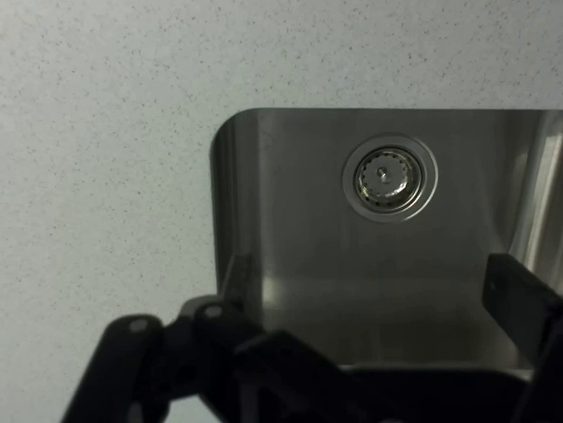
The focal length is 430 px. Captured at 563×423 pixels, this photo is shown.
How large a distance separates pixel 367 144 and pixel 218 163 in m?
0.22

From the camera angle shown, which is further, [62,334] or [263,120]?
[263,120]

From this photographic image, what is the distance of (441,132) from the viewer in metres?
0.52

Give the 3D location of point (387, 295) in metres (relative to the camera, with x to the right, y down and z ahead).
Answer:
(0.142, 0.113, 0.578)

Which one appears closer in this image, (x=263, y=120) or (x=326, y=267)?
(x=263, y=120)

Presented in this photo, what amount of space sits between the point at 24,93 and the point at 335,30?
26.3cm

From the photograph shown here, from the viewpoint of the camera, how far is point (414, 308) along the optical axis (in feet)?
1.88

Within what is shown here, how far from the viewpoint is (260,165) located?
53.0cm

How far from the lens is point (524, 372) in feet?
1.46

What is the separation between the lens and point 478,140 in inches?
20.34

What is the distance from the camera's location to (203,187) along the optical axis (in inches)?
15.10

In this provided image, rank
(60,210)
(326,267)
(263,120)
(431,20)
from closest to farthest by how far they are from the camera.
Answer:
(431,20) → (60,210) → (263,120) → (326,267)

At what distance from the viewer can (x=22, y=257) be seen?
1.359 ft

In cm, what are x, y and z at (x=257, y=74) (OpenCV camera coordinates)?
(-1.9, -11.1, 34.8)

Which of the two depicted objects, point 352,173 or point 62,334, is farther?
point 352,173

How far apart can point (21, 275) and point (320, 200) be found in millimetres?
339

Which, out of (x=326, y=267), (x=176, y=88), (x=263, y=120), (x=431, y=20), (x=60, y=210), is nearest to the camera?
(x=431, y=20)

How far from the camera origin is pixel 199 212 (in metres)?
0.39

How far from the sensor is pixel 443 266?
571 millimetres

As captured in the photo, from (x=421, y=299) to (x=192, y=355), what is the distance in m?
0.51

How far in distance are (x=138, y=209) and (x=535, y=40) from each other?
1.168ft

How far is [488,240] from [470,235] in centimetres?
2.4

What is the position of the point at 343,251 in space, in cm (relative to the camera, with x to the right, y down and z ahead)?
(8.3, 5.3, 57.1)
